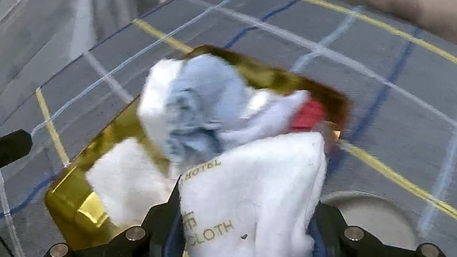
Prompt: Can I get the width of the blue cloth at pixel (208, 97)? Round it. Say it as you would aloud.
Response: five centimetres

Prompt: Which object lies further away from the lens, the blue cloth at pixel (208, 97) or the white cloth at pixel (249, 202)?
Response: the blue cloth

